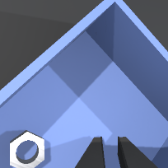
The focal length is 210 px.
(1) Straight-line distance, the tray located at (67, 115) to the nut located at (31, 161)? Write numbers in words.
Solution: Two centimetres.
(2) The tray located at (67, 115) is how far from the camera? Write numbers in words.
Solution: Ten centimetres.
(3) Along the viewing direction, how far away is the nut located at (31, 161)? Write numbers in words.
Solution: Nine centimetres.
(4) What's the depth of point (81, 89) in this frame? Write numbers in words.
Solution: Ten centimetres.
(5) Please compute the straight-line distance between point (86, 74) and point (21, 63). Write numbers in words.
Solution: Three centimetres.
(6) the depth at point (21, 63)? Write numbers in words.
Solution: Ten centimetres.
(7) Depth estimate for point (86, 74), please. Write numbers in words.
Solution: Ten centimetres.
